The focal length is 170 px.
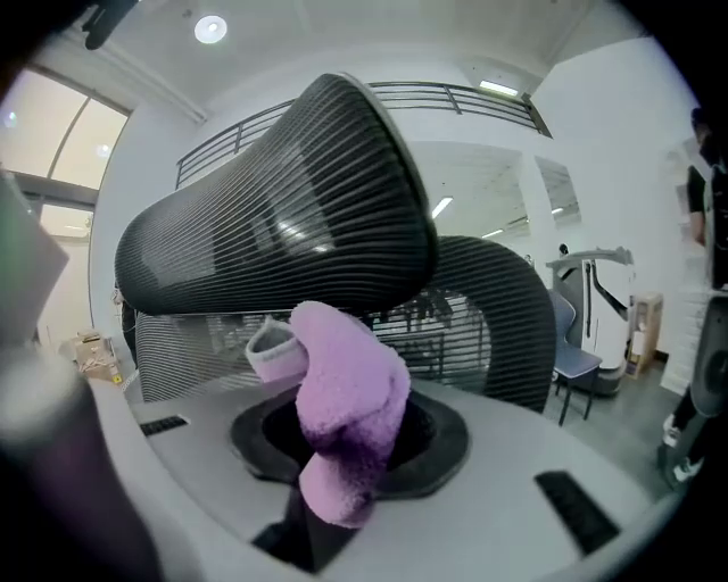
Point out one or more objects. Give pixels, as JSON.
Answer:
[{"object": "chair", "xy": [283, 217]}]

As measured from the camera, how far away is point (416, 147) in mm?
1408
